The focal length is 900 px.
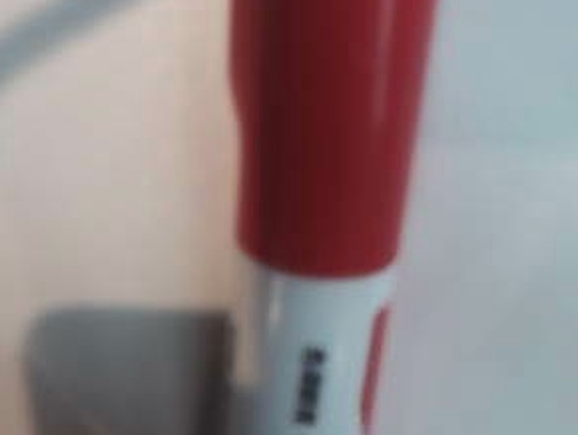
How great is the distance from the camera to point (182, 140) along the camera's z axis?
93 millimetres

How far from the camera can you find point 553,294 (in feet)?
0.31

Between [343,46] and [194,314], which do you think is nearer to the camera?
[343,46]

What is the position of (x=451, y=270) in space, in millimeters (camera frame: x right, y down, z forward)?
(17, 6, 95)

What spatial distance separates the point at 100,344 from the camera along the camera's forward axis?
0.343 ft

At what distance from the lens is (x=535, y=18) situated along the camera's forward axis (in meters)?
0.08

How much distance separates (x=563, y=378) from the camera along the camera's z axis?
99mm

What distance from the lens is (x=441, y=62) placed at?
0.285ft

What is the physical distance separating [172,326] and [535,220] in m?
0.04

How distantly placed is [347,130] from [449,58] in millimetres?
13

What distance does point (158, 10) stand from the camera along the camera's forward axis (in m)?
0.09

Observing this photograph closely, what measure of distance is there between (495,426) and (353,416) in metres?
0.02

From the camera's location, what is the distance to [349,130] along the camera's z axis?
0.271 feet

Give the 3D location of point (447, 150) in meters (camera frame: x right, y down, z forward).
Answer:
(0.016, -0.007, 0.090)

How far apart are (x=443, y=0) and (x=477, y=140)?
0.047 ft

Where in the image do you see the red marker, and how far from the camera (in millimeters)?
(315, 256), 87 millimeters
